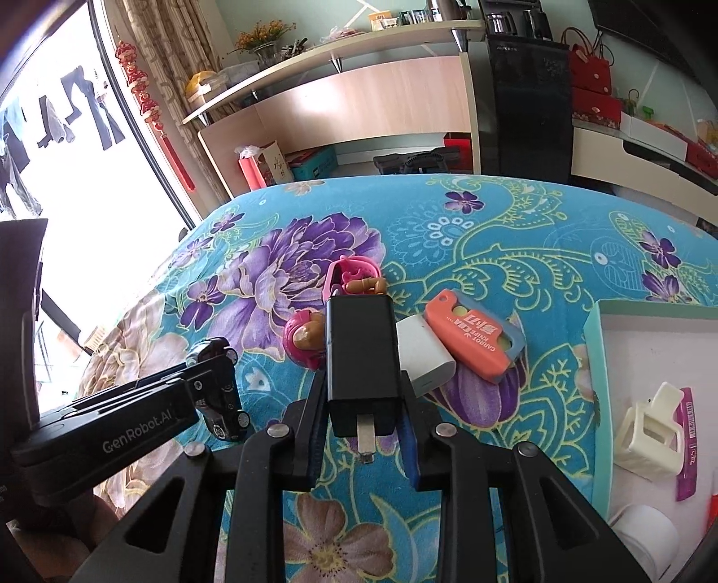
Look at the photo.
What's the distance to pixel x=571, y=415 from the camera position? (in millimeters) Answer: Close to 119 millimeters.
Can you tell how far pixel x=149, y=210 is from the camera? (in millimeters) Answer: Approximately 1253 millimeters.
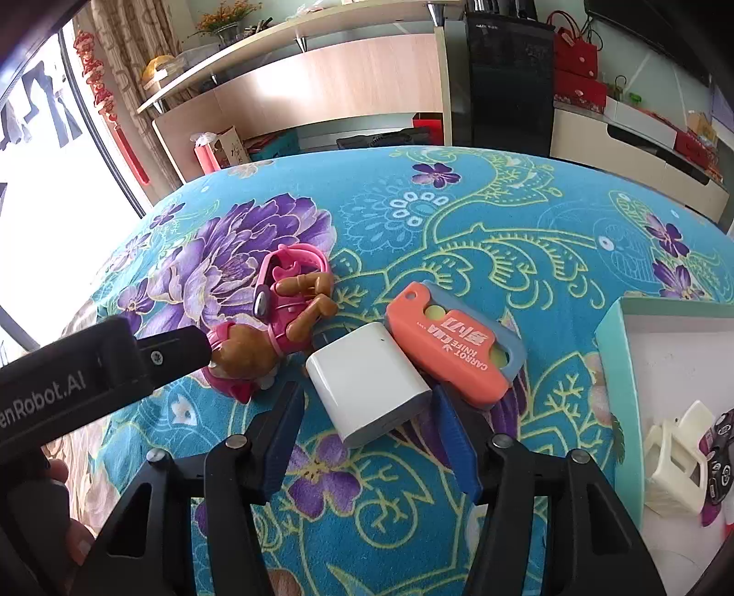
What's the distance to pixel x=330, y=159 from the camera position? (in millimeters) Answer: Close to 289 millimeters.
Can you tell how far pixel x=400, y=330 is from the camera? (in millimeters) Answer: Approximately 128 millimeters.
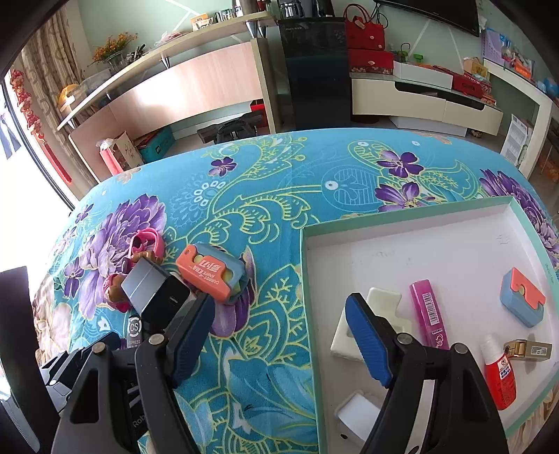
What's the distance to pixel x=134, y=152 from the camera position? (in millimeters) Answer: Close to 1110 millimeters.
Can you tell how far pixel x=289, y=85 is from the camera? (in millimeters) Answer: Approximately 899 millimeters.
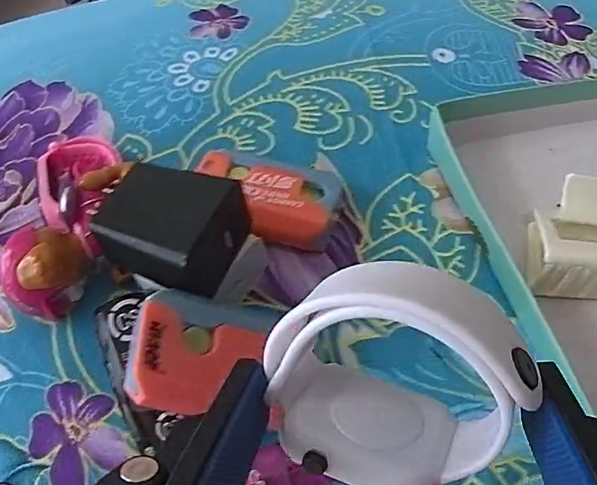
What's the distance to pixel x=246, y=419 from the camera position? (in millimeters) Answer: Close to 98 millimeters.
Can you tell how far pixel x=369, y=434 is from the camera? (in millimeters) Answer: Approximately 115 millimeters.
